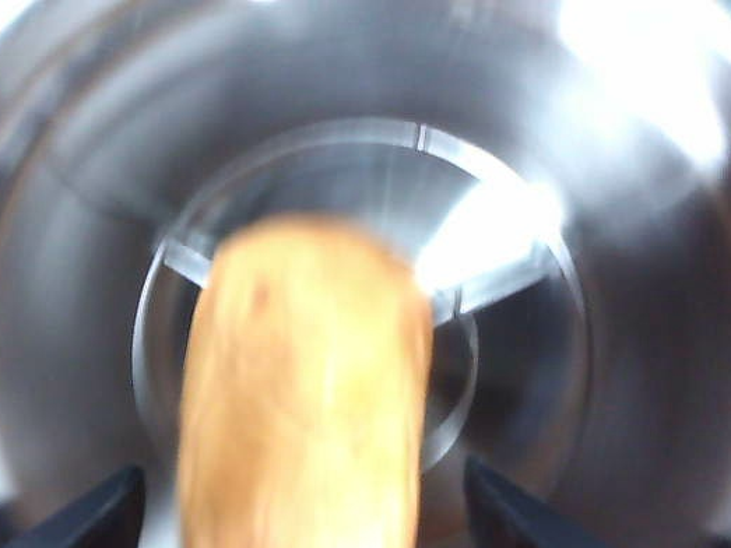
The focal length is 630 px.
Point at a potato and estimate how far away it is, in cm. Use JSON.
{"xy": [306, 448], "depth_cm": 10.5}
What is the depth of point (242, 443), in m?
0.107
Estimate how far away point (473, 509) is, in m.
0.115
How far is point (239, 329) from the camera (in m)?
0.106
